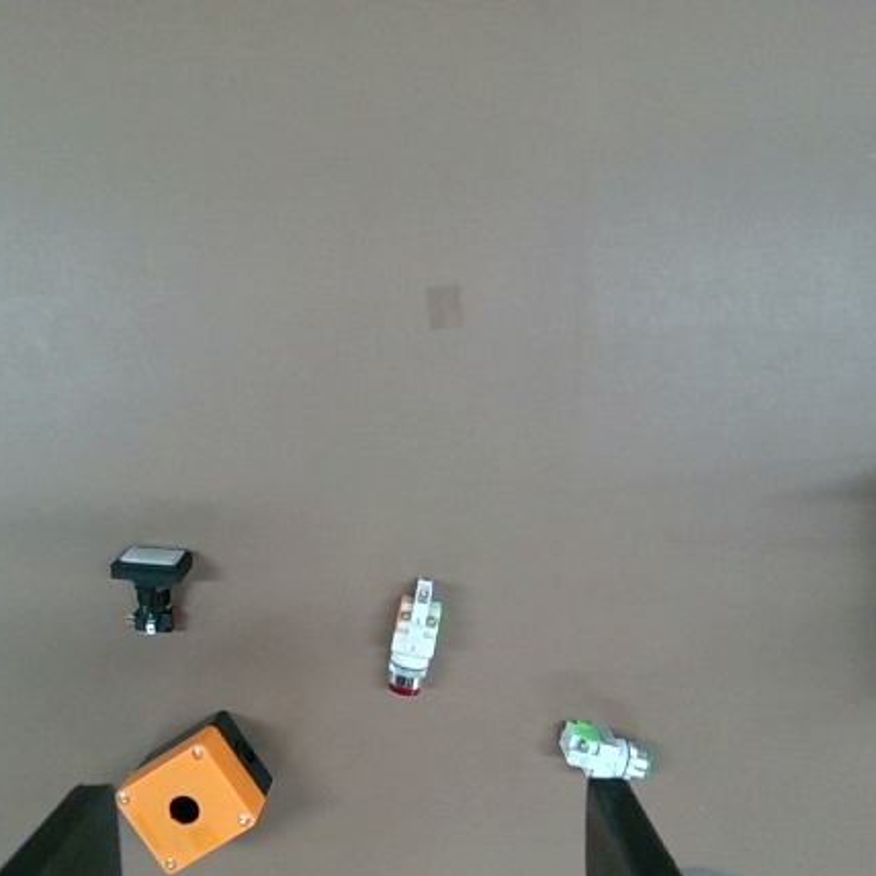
How far must you still advance to be level with the orange box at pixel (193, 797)?
Close to 37.3 cm.
Align with the orange box: left or right?
It's left for the orange box.
